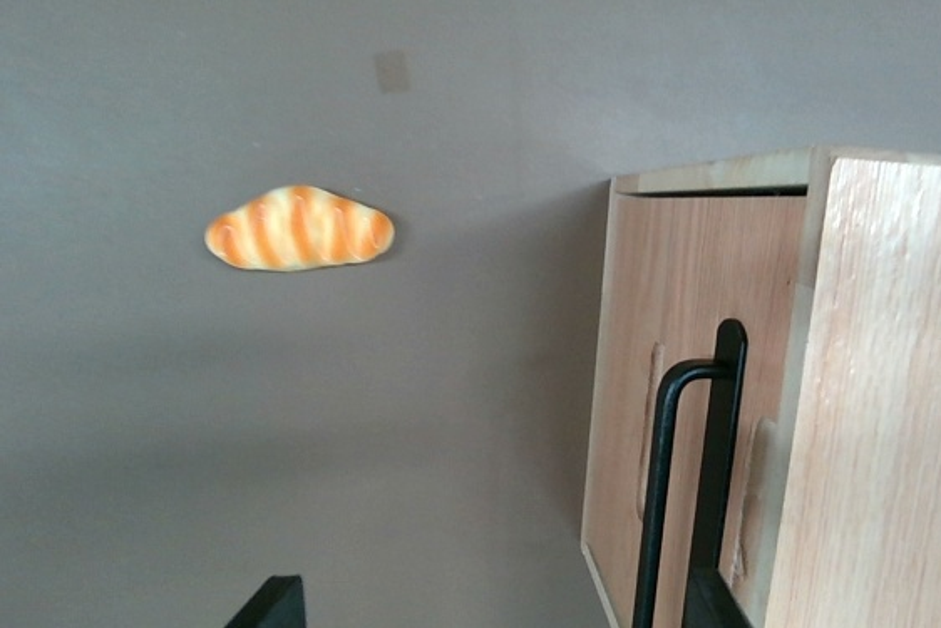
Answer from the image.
Prompt: Give the true size of the striped orange bread roll along its longest axis. Measure in centimeters. Round it. Format: JSON
Response: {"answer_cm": 14}

Prompt: For the striped orange bread roll and the handle seen at (724,369), whose distance to the camera is larger? Format: JSON
Response: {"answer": "striped orange bread roll"}

Prompt: The striped orange bread roll less wide than 3.3 cm? Format: JSON
Response: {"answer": false}

Prompt: How far is the handle seen at (724,369) located from the striped orange bread roll seen at (295,226)? Measure in centimeters. Round it. Format: JSON
Response: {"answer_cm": 34}

